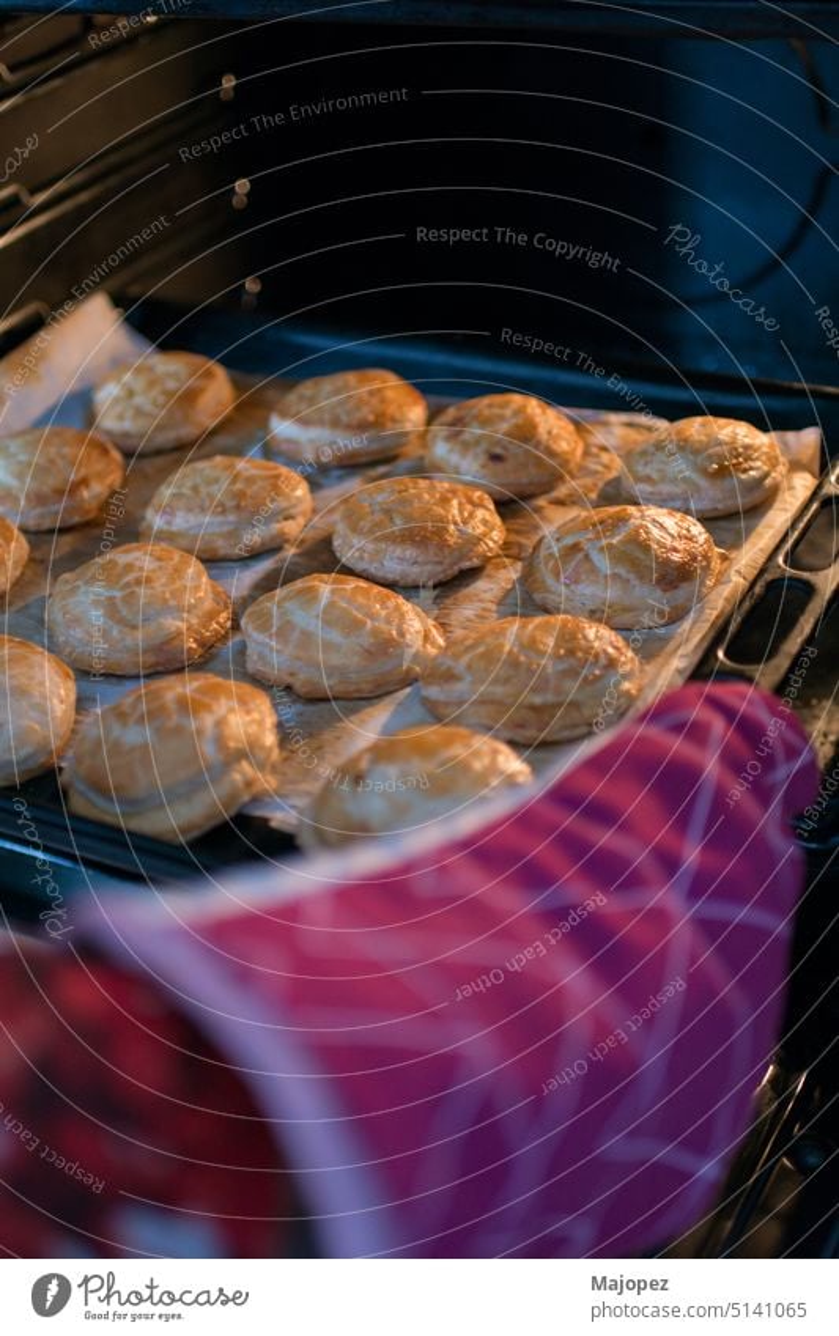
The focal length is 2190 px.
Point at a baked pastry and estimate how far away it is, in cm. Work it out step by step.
Pixel: (410, 784)
Endpoints: (301, 825), (512, 749)
Span in the image = sqrt((512 - 301)^2 + (825 - 749)^2) = 224 px
True span ≈ 9.5 cm
Depth = focal length * true span / span in the image = 2190 * 9.5 / 224 = 92.9 cm
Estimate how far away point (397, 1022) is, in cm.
88.5
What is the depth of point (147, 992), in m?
0.939
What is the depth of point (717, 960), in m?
0.911
